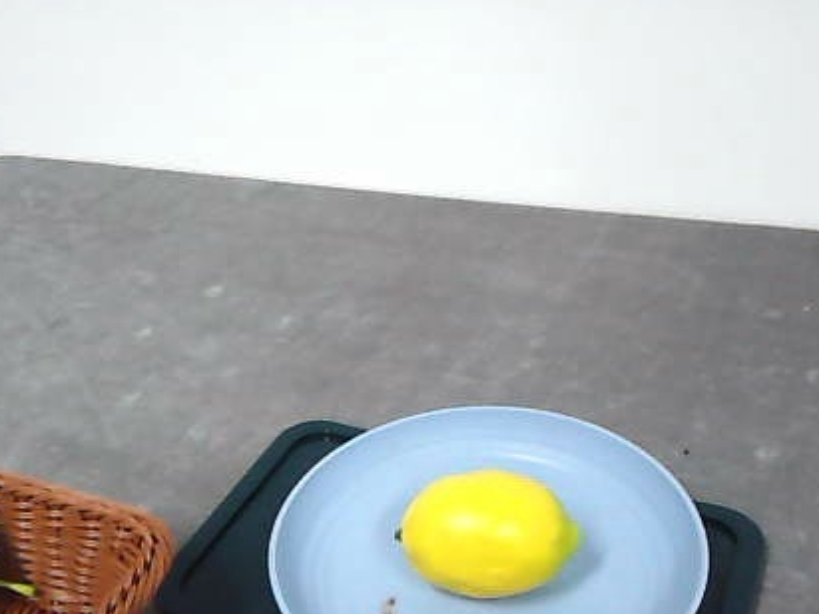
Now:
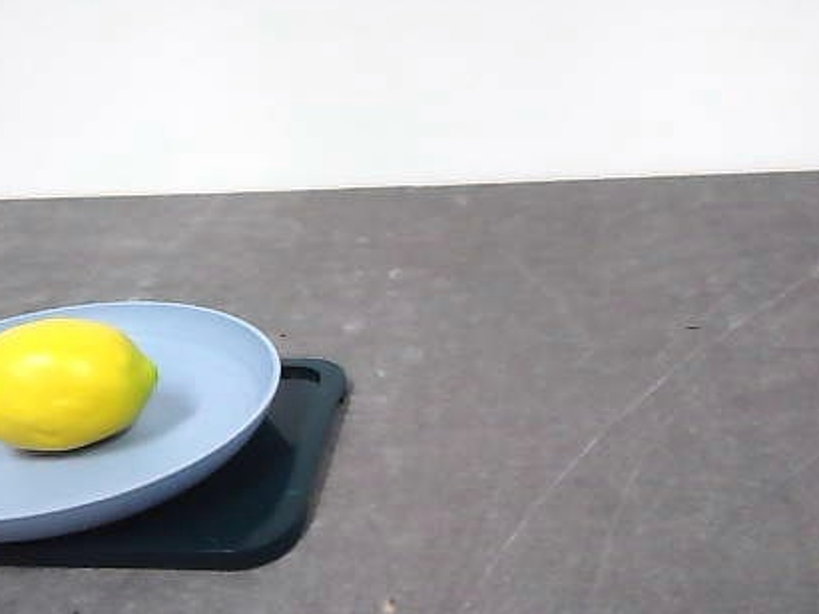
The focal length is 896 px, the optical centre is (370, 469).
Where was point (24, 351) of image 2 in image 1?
[467, 514]
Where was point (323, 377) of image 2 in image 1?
[740, 540]
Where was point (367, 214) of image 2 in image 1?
[780, 272]
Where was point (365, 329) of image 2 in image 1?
[781, 463]
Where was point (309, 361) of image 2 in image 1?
[724, 513]
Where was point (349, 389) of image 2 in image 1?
[765, 557]
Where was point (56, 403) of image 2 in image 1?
[489, 570]
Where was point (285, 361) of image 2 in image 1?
[694, 502]
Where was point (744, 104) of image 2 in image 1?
out of view
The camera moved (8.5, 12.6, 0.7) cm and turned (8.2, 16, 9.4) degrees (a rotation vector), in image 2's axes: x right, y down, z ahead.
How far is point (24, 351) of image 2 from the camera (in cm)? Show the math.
Same point in image 1: (467, 514)
Lens distortion: small
Without the rotation = (467, 514) rotated by (-8.2, -16, -9.4) degrees = (232, 649)
Disparity in y = 649 - 351 = 298 px
Pixels from centre = 649 - 469 = 180 px
Depth = (focal length * move down - pixels from centre * move ahead) / disparity = (896 * 12.6 - 180 * 0.7) / 298 = (11289.6 - 126) / 298 = 11163.6 / 298 = 37.5 cm
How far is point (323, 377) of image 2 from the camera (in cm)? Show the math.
Same point in image 1: (740, 540)
Lens distortion: small
Without the rotation = (740, 540) rotated by (-8.2, -16, -9.4) degrees = (492, 623)
Disparity in y = 623 - 377 = 246 px
Pixels from centre = 623 - 469 = 154 px
Depth = (focal length * move down - pixels from centre * move ahead) / disparity = (896 * 12.6 - 154 * 0.7) / 246 = (11289.6 - 107.8) / 246 = 11181.8 / 246 = 45.5 cm
